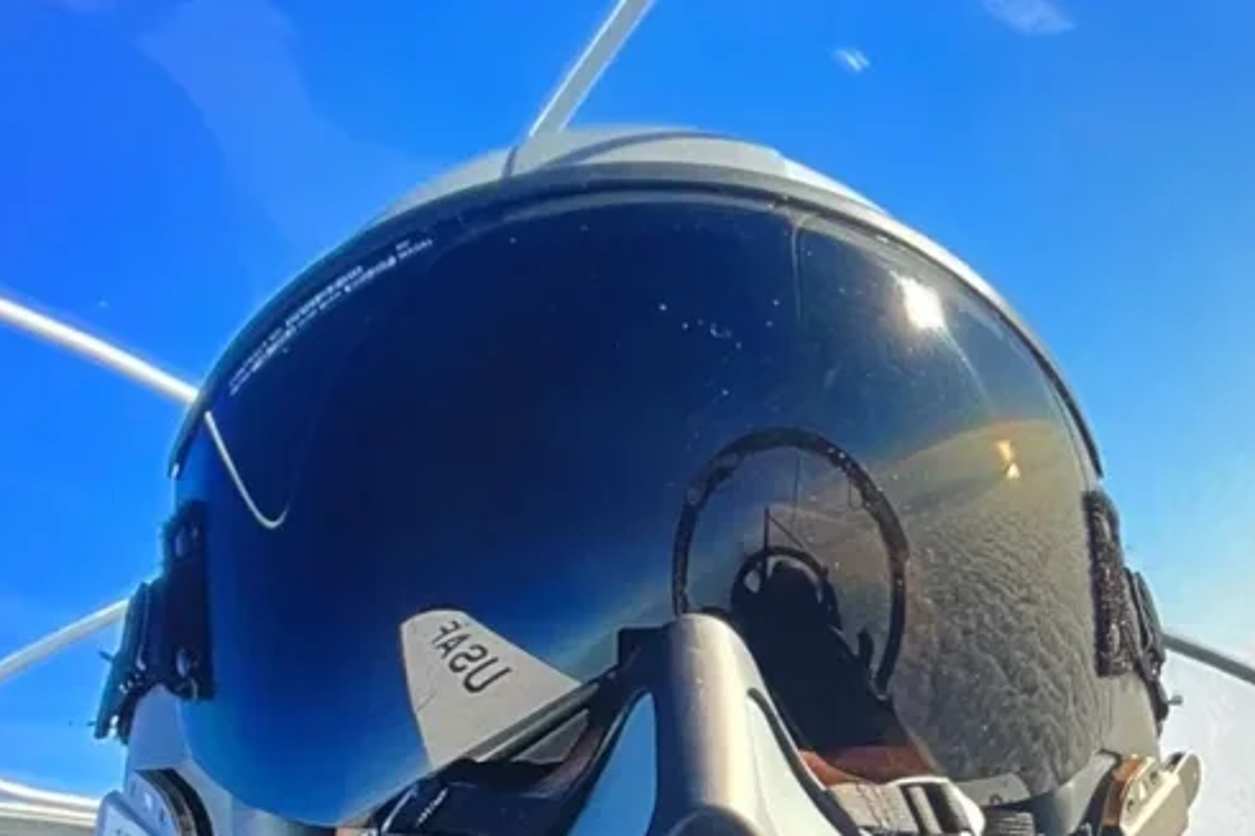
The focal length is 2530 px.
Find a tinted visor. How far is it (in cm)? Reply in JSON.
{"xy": [640, 499], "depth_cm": 62.5}
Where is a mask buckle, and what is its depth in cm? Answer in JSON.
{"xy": [916, 814], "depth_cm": 61.1}
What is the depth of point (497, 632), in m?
0.611
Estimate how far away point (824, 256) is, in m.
0.686
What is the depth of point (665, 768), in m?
0.562
